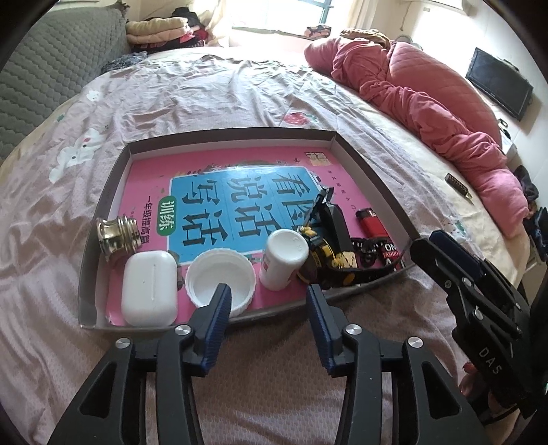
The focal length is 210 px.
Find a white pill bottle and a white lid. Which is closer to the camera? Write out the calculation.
White pill bottle: at (282, 258), depth ≈ 12.6 cm
White lid: at (219, 277), depth ≈ 14.8 cm
Compare the depths: 12.6 < 14.8
Answer: white pill bottle
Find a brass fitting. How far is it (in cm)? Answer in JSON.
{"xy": [118, 234], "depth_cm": 12.9}
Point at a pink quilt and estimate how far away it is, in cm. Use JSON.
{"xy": [427, 99], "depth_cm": 46.1}
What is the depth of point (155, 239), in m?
0.170
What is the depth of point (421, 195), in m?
0.285
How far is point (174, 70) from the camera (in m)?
0.491
